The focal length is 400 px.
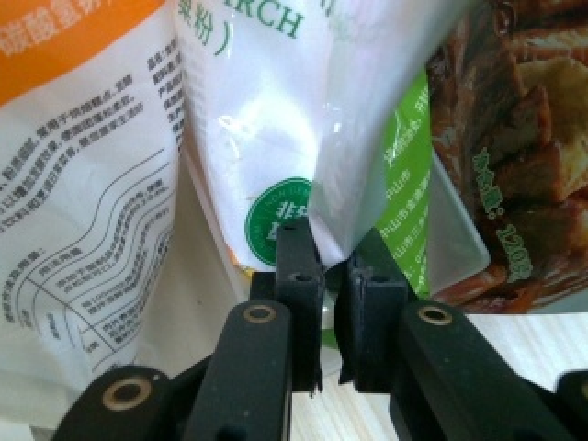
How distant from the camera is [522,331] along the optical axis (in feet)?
0.525

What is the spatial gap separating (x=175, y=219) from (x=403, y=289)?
127 millimetres

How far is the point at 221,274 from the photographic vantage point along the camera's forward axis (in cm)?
17.1

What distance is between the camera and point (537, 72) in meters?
0.107

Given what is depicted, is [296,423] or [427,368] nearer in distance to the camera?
[427,368]

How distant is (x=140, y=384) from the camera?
0.188 ft

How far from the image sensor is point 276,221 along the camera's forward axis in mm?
97

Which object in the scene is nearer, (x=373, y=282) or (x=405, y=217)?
(x=373, y=282)

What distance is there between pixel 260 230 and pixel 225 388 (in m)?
0.047

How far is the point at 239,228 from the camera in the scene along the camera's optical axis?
9.9 centimetres

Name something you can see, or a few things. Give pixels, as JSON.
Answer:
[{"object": "orange-and-white pouch", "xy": [33, 184]}]

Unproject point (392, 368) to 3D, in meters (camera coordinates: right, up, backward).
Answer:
(0.019, -0.028, -0.076)

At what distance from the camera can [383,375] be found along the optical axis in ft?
0.254

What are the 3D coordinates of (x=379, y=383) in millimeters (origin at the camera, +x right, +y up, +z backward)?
(17, -32, -78)

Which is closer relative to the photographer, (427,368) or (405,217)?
(427,368)

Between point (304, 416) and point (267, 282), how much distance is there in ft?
0.309

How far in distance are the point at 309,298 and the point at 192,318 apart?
0.344 ft

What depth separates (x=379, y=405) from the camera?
0.156 metres
